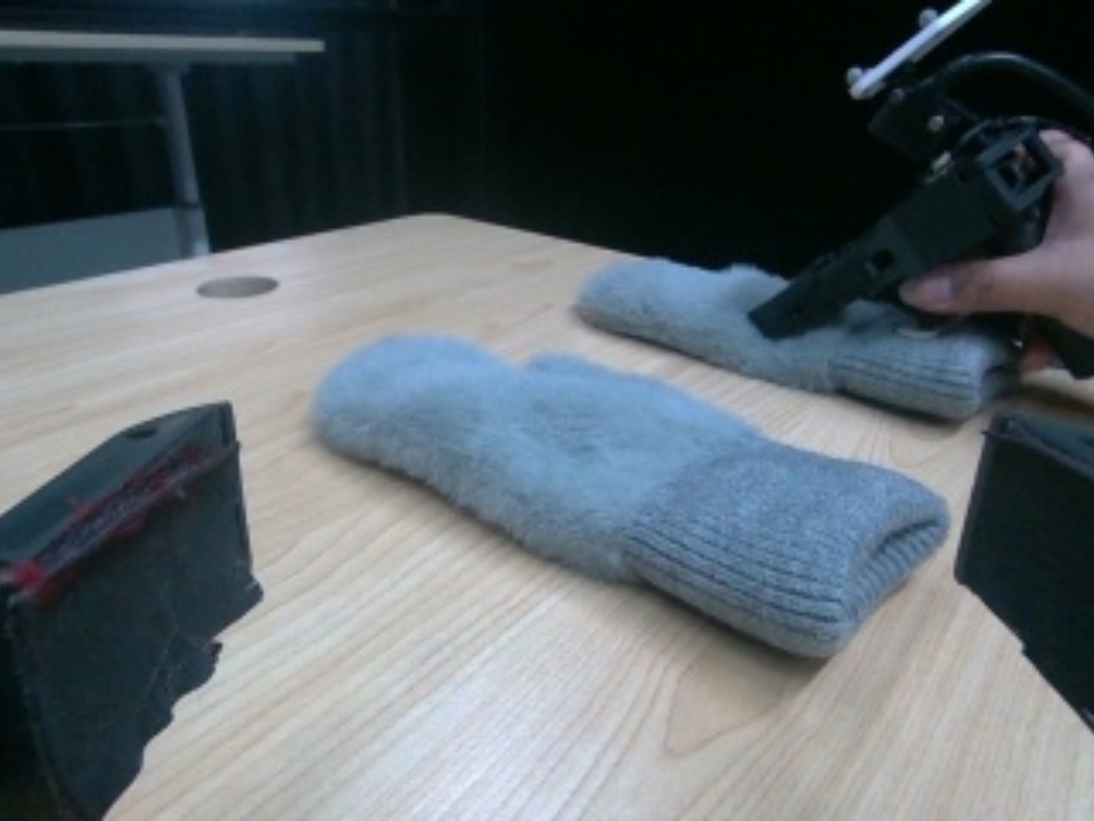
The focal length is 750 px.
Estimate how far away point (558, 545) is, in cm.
22.5
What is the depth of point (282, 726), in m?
0.172
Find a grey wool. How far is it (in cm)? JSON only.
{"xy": [627, 480], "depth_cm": 23.0}
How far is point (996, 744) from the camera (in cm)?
17.2
